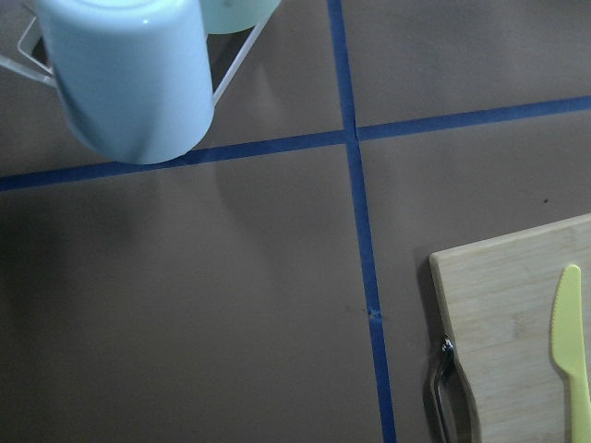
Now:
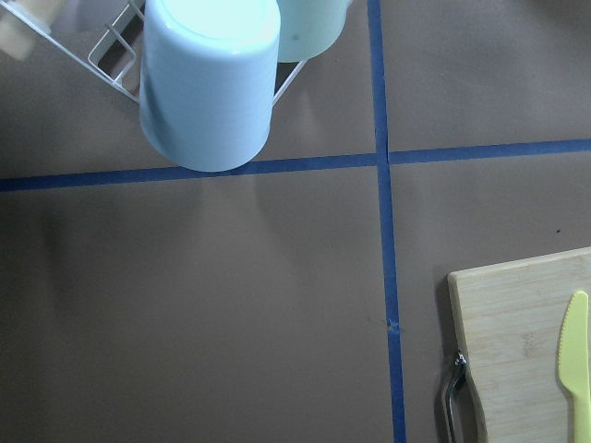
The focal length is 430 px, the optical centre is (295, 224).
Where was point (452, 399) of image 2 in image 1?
[441, 386]
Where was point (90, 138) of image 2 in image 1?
[32, 135]
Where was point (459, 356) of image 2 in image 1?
[446, 342]
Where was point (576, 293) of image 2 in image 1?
[568, 266]
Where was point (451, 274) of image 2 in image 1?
[432, 255]
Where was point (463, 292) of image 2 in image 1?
[445, 273]
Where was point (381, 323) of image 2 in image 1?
[362, 312]
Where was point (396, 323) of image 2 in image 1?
[377, 311]
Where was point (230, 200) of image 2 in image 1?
[189, 192]
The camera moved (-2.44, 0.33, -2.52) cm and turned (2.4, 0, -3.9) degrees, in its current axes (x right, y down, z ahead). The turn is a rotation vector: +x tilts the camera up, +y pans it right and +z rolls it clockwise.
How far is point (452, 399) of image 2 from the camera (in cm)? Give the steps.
Match in image 1: (441, 386)
Lens distortion: small
Without the rotation = (441, 386) rotated by (-2.4, 0, 3.9) degrees = (431, 417)
Parallax in x = 431 - 452 = -21 px
Pixels from centre = 431 - 295 = 136 px
Depth = (focal length · move right - pixels from centre · move ahead) / parallax = (430 · (-2.44) - 136 · (-2.52)) / (-21) = (-1049.2 - (-342.72)) / (-21) = -706.48 / (-21) = 33.6 cm
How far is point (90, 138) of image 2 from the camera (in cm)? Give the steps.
Match in image 1: (32, 135)
Lens distortion: small
Without the rotation = (32, 135) rotated by (-2.4, 0, 3.9) degrees = (40, 136)
Parallax in x = 40 - 90 = -50 px
Pixels from centre = 40 - 295 = -255 px
Depth = (focal length · move right - pixels from centre · move ahead) / parallax = (430 · (-2.44) - (-255) · (-2.52)) / (-50) = (-1049.2 - 642.6) / (-50) = -1691.8 / (-50) = 33.8 cm
